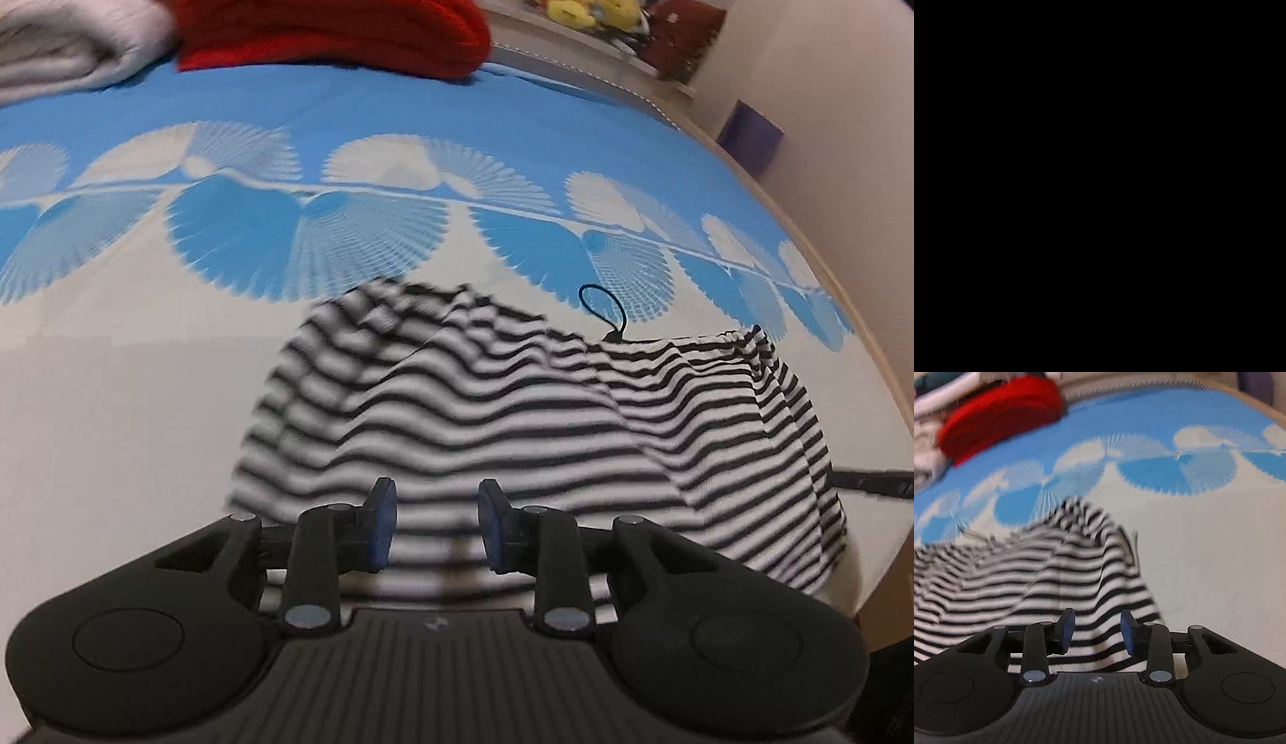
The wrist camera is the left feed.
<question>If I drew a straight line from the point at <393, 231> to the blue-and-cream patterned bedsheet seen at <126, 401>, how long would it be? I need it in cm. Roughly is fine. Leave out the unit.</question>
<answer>25</answer>
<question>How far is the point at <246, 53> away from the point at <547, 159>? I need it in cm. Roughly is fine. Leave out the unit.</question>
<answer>51</answer>
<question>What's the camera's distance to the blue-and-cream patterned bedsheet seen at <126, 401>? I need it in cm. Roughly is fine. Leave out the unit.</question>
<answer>21</answer>
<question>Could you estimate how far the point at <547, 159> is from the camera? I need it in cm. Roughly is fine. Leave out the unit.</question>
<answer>56</answer>
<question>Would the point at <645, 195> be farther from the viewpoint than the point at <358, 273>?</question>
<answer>Yes</answer>
